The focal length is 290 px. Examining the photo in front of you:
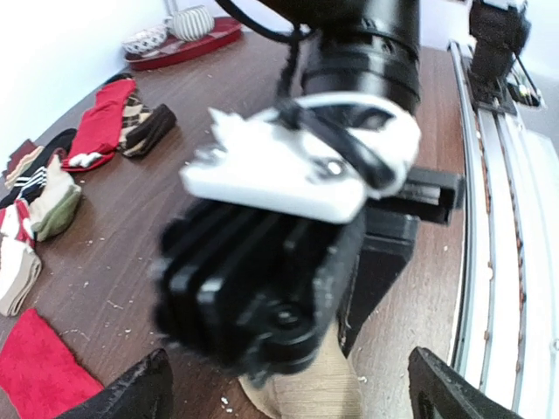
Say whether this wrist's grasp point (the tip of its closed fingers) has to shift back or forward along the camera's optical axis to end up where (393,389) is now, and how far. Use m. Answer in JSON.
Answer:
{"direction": "forward", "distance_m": 0.055}

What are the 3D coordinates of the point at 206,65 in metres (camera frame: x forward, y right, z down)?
(0.476, -0.148, -0.281)

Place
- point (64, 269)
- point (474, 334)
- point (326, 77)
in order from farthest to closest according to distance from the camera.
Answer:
point (64, 269)
point (474, 334)
point (326, 77)

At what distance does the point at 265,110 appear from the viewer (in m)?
0.344

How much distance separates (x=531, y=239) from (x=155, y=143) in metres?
0.409

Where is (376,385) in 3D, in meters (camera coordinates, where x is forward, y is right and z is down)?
(0.152, 0.053, 0.100)

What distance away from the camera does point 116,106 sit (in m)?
0.364

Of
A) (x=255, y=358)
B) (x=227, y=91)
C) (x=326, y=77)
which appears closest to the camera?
(x=255, y=358)

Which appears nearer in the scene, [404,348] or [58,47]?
[404,348]

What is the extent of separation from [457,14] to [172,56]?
1.977 feet

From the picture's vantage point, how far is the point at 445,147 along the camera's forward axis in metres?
0.275

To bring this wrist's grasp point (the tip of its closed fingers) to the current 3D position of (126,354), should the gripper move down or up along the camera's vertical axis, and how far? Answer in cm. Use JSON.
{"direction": "down", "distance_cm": 4.6}

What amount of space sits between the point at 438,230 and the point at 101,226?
31.0 centimetres

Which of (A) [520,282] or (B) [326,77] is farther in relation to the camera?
(A) [520,282]

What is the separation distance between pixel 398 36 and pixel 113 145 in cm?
34.4

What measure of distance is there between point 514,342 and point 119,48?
86.6cm

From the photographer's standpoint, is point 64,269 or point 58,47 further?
point 58,47

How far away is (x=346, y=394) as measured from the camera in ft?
0.381

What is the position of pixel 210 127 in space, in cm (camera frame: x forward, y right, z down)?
(33.6, -9.4, -11.1)

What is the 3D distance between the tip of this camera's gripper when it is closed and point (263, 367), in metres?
0.058

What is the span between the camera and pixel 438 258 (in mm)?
199

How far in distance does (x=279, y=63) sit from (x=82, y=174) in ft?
1.129

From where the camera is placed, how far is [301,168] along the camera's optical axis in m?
0.055

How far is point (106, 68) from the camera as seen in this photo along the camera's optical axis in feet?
1.799

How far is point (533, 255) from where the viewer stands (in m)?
0.185

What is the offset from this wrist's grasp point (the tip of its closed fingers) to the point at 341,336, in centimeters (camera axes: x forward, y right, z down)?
(3.7, 2.5, 0.4)

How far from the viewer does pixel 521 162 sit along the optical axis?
24.8cm
